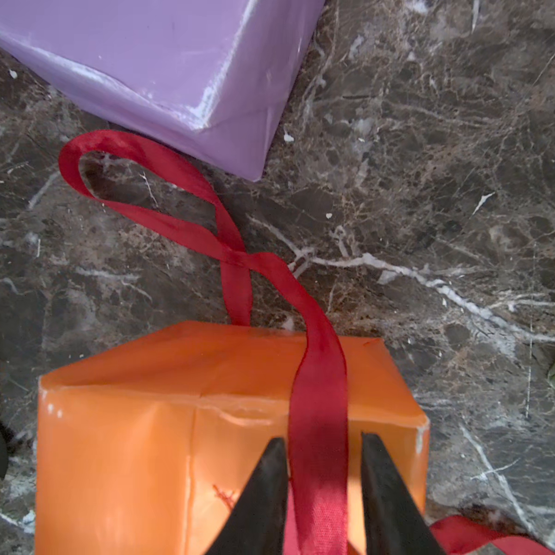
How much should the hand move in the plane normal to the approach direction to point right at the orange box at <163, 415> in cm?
5.5cm left and 0.1cm up.
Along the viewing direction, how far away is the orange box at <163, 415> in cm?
Depth: 10.6cm.
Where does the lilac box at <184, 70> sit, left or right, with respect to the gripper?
I'd say left.
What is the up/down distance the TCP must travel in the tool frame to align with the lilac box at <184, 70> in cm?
Just 10.2cm up.
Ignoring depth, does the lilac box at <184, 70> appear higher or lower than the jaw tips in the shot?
The lilac box at <184, 70> is higher in the shot.
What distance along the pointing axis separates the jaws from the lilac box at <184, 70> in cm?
Estimated 9.7cm.
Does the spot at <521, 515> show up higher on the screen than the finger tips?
No.
